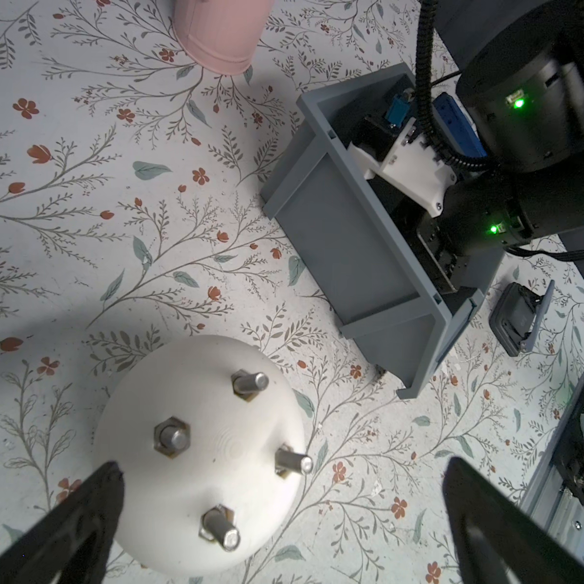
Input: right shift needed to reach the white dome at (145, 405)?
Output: no
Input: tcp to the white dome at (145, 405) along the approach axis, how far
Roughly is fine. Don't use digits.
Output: five centimetres
